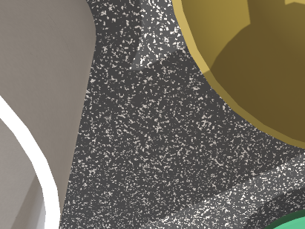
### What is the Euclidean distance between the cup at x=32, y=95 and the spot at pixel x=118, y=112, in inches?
Approximately 4.4 inches

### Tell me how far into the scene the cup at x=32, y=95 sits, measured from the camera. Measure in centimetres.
Approximately 7.1 centimetres

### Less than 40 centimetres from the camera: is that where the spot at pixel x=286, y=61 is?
Yes

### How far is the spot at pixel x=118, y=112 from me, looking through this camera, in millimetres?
Approximately 182 millimetres

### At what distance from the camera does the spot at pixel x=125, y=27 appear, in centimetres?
Approximately 15.8 centimetres

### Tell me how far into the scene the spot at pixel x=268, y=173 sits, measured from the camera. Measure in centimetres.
Approximately 19.7 centimetres

